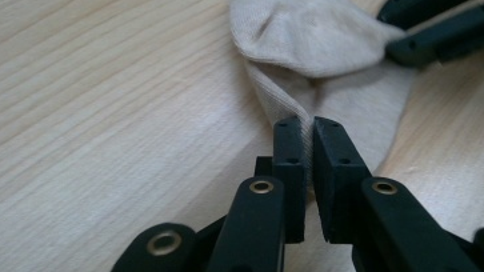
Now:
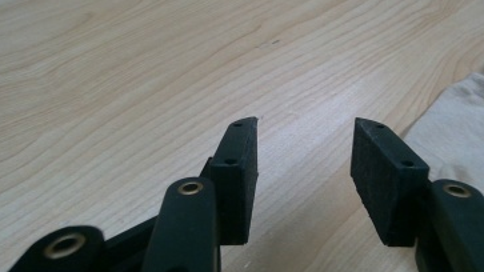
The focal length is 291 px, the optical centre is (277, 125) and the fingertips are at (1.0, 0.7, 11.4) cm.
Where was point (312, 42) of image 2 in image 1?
out of view
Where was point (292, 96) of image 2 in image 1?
[183, 57]
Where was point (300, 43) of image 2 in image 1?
out of view
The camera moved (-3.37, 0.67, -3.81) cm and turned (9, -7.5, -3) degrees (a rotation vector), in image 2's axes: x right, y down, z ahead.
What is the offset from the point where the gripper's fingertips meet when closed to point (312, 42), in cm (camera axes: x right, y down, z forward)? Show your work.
In image 1: out of view, so can't triangulate
Estimated depth ≈ 20.9 cm
Right of the camera = (x − centre x) × depth / focal length = (312 − 277) × 20.9 / 291 = 2.5 cm
Down from the camera = (y − centre y) × depth / focal length = (42 − 125) × 20.9 / 291 = -6.0 cm
From the fingertips = (right, down, depth) − fingertips = (2.5, -6.0, 20.9) − (1.0, 0.7, 11.4) = (1.5, -6.7, 9.5) cm
Between the fingers? no
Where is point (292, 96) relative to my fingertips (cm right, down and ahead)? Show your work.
In image 1: (183, 57)
Lens distortion: small
Corrected for the turn = (183, 57) rotated by (-9, 7.5, 3) degrees = (228, 102)
Disparity in x = 228 − 292 = -64 px
Pixels from centre = 228 − 277 = -49 px
Depth = (focal length × move right − pixels from centre × move ahead) / disparity = (291 × (-3.37) − (-49) × (-3.81)) / (-64) = (-980.67 − 186.69) / (-64) = -1167.36 / (-64) = 18.2 cm
Right of the camera = (x − centre x) × depth / focal length = (292 − 277) × 18.2 / 291 = 0.9 cm
Down from the camera = (y − centre y) × depth / focal length = (96 − 125) × 18.2 / 291 = -1.8 cm
From the fingertips = (right, down, depth) − fingertips = (0.9, -1.8, 18.2) − (1.0, 0.7, 11.4) = (-0.1, -2.5, 6.8) cm
Between the fingers? no
